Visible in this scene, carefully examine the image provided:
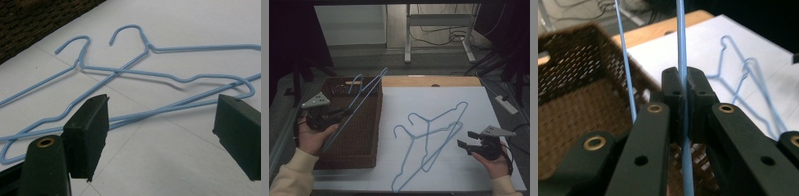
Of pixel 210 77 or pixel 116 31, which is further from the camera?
pixel 116 31

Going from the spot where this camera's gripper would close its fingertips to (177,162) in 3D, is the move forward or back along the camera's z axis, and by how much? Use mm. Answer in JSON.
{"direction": "forward", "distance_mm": 41}

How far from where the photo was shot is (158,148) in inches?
6.51

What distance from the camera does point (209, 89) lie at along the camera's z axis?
0.195 metres

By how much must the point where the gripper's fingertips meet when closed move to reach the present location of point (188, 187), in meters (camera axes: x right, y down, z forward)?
(0.028, 0.065, 0.027)

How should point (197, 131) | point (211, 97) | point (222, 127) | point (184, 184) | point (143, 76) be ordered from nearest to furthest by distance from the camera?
point (222, 127), point (184, 184), point (197, 131), point (211, 97), point (143, 76)

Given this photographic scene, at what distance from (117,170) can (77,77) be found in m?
0.150

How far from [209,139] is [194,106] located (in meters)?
0.039

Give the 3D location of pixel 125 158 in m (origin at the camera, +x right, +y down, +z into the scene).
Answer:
(-0.005, 0.056, 0.167)

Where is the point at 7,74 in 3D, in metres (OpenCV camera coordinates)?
(-0.198, -0.037, 0.301)

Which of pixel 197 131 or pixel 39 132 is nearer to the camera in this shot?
pixel 197 131

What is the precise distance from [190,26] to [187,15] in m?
0.037

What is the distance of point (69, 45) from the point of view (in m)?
0.321

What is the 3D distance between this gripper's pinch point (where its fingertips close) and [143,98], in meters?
0.097

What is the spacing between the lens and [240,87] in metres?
0.187

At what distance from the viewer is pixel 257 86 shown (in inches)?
7.20

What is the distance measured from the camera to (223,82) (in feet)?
0.645

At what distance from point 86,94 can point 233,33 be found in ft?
0.742

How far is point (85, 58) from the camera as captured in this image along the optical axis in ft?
0.939

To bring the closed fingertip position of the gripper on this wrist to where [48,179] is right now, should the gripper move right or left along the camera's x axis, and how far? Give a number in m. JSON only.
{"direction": "left", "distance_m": 0.042}

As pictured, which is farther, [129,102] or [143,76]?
[143,76]

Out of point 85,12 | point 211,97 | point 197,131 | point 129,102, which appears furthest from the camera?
point 85,12

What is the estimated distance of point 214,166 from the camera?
0.143m

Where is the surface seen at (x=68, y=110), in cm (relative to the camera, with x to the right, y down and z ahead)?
(-7.4, 1.5, 21.8)

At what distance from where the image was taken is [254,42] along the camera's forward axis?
0.744 ft

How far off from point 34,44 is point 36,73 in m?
0.094

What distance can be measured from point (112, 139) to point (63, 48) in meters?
0.210
